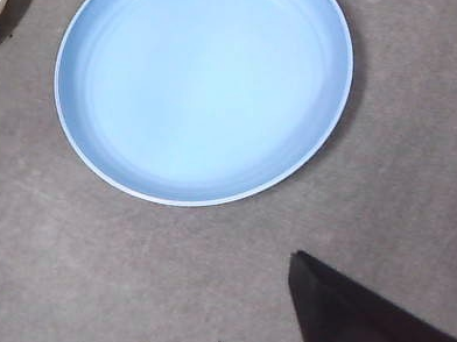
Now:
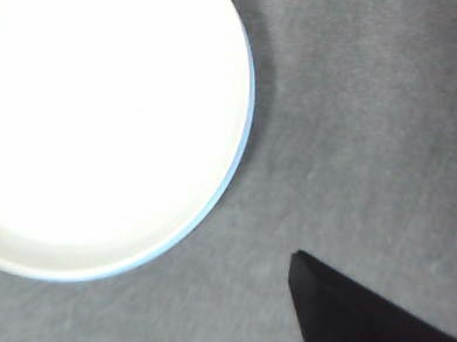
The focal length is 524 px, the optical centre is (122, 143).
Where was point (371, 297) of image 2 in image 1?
on the gripper
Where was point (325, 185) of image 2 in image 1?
[392, 179]
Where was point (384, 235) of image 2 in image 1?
[435, 228]
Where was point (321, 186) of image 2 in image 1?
[388, 179]
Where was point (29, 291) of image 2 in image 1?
[117, 217]
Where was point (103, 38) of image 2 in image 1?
[223, 29]
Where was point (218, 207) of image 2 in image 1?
[295, 180]
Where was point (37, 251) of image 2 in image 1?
[136, 182]
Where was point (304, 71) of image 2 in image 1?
[390, 87]
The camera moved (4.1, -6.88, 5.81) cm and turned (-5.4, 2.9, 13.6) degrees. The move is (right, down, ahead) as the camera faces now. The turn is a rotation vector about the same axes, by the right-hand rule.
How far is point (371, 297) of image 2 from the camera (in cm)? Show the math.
Same point in image 1: it moves with the camera, so can't triangulate
Depth ≈ 9.8 cm
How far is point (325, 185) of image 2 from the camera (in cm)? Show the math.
Same point in image 1: (392, 179)
Lens distortion: small
Without the rotation = (392, 179) rotated by (5.4, -2.9, -13.6) degrees = (355, 70)
Parallax in y = 70 − 185 = -115 px
Pixels from centre = 70 − 143 = -73 px
Depth = (focal length × move down − pixels from centre × move ahead) ÷ parallax = (524 × (-6.88) − (-73) × 5.81) ÷ (-115) = (-3605.12 − (-424.13)) ÷ (-115) = -3180.99 ÷ (-115) = 27.7 cm
